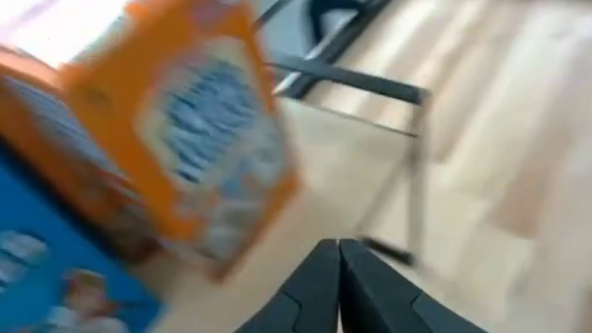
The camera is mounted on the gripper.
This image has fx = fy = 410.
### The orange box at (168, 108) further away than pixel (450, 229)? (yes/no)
no

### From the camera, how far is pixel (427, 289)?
0.320 m

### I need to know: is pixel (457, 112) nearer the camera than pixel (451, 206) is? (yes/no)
no

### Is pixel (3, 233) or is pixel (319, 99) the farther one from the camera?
pixel (319, 99)

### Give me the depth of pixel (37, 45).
0.117 m

